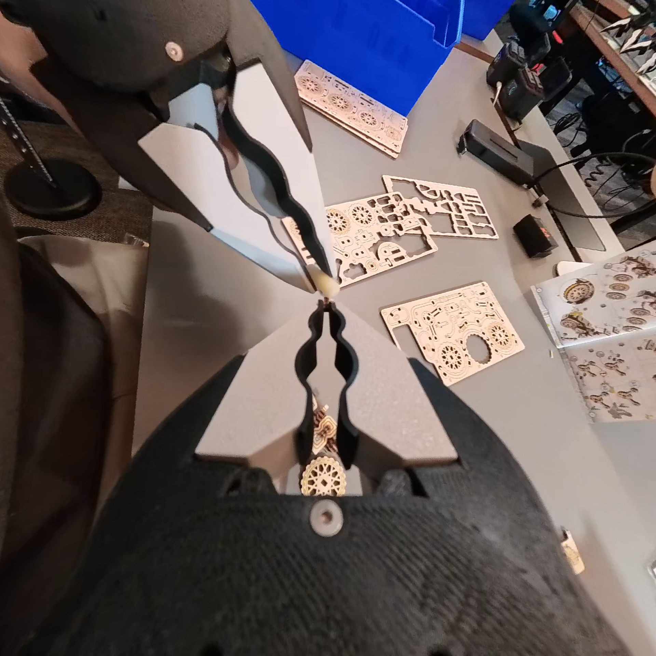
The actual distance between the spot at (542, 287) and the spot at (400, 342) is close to 8.7 inches.
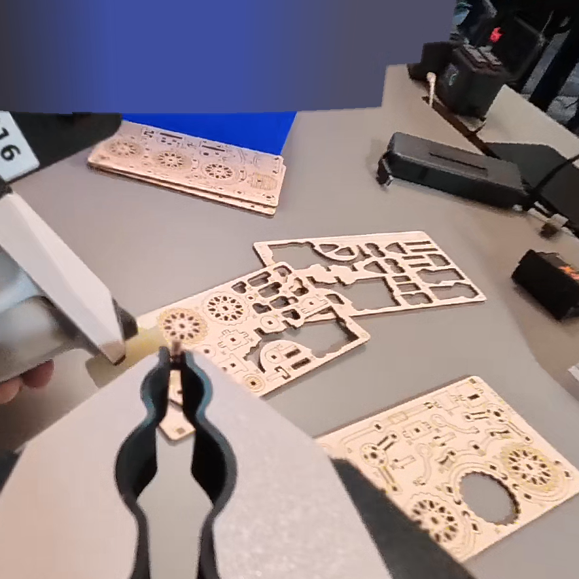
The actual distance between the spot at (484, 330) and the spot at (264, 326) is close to 6.8 inches.
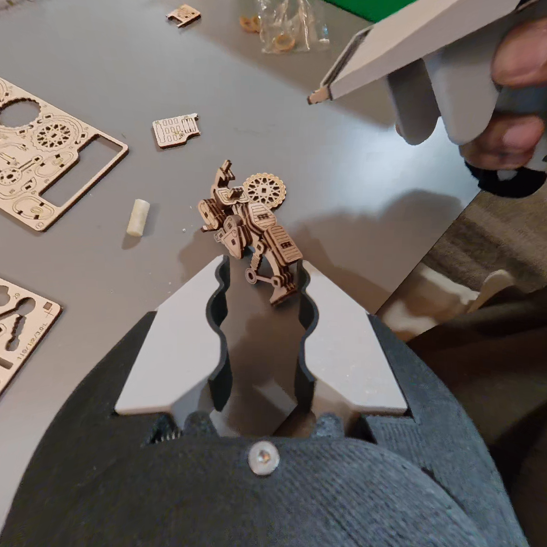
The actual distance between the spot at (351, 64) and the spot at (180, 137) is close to 6.0 inches.
